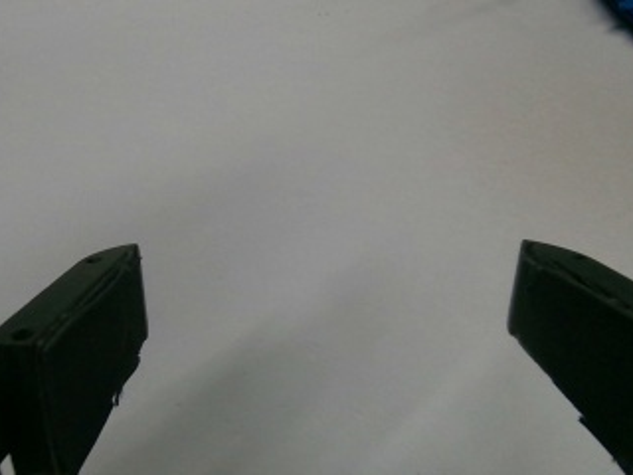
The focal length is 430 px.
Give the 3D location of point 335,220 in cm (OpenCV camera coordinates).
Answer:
(0.7, -0.7, 18.1)

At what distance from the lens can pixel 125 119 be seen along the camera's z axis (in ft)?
0.654

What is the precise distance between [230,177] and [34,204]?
8.0 cm

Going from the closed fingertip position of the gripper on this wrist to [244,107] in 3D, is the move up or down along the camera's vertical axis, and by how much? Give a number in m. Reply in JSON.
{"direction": "up", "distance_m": 0.074}

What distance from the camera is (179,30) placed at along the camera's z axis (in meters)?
0.253

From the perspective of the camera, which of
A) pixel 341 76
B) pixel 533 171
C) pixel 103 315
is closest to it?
pixel 103 315

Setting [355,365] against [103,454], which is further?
[355,365]

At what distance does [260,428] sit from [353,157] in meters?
0.128

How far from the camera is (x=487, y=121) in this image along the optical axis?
238 millimetres

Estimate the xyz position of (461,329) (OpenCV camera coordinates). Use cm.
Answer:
(5.2, 3.3, 15.8)

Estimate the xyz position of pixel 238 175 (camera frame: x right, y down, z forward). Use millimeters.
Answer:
(-35, -28, 188)

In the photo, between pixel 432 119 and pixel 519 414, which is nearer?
pixel 519 414

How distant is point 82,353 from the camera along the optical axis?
6.7 cm

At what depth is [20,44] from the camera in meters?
0.224

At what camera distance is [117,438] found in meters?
0.119

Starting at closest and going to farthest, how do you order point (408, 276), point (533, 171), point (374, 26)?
point (408, 276) < point (533, 171) < point (374, 26)

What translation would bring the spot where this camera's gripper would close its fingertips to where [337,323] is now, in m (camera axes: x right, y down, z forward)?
(0.006, 0.023, 0.038)

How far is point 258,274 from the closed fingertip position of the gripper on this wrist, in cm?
5.1

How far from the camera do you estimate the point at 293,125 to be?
0.214 meters

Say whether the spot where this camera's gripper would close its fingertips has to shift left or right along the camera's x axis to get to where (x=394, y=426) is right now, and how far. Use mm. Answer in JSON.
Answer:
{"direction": "right", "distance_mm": 23}

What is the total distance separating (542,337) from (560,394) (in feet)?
0.260

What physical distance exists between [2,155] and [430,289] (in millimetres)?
188

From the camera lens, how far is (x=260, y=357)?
14.0cm

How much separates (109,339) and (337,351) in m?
0.085

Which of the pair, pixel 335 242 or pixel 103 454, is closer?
pixel 103 454

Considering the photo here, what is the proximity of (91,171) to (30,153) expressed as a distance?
1.18 inches

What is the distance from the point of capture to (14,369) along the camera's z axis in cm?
5.7
